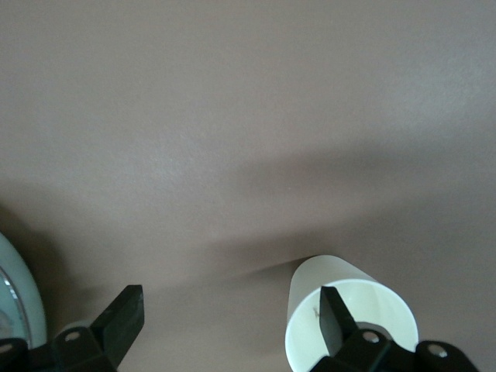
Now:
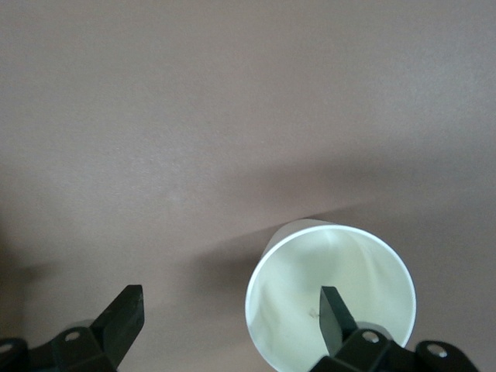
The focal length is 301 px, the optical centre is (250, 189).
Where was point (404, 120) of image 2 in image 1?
[410, 174]
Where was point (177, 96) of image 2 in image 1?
[218, 149]
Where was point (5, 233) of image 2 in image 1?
[68, 261]
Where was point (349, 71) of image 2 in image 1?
[365, 131]
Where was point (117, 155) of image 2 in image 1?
[165, 198]
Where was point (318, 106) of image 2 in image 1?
[337, 160]
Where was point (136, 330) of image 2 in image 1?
on the gripper
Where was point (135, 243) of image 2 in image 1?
[179, 272]
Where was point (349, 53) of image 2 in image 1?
[365, 116]
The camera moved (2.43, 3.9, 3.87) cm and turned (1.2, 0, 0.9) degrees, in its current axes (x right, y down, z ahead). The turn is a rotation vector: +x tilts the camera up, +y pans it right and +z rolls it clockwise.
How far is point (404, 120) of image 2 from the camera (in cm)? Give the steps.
Match in image 1: (410, 174)
Lens distortion: small
With the camera's turn undone = (410, 174) rotated by (-1.2, 0, -0.9) degrees = (410, 178)
Disparity in y = 178 - 120 = 58 px
Pixels from centre = 178 - 189 = -11 px
Depth = (focal length * move down - pixels from centre * move ahead) / disparity = (301 * 3.9 - (-11) * 3.87) / 58 = (1173.9 - (-42.57)) / 58 = 1216.47 / 58 = 21.0 cm
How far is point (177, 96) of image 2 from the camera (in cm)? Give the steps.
Match in image 1: (218, 149)
Lens distortion: small
With the camera's turn undone = (218, 149) rotated by (-1.2, 0, -0.9) degrees = (218, 156)
Disparity in y = 156 - 96 = 60 px
Pixels from centre = 156 - 189 = -33 px
Depth = (focal length * move down - pixels from centre * move ahead) / disparity = (301 * 3.9 - (-33) * 3.87) / 60 = (1173.9 - (-127.71)) / 60 = 1301.61 / 60 = 21.7 cm
